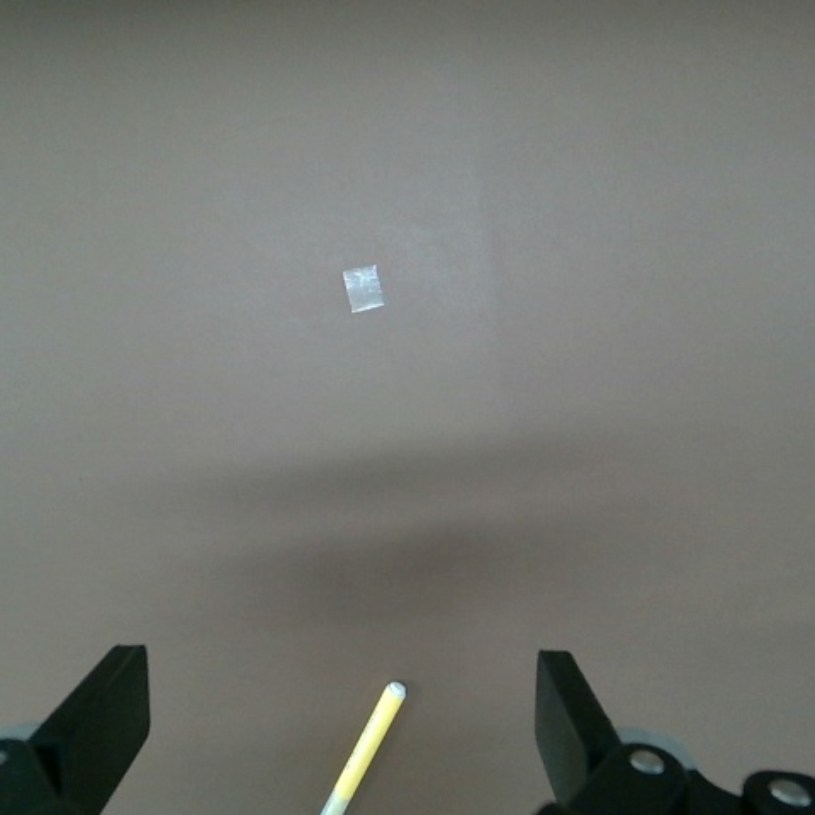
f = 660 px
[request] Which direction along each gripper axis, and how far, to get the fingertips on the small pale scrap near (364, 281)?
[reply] Left by 6 millimeters, then up by 130 millimeters, then forward by 317 millimeters
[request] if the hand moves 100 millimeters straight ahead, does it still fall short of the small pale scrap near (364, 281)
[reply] Yes
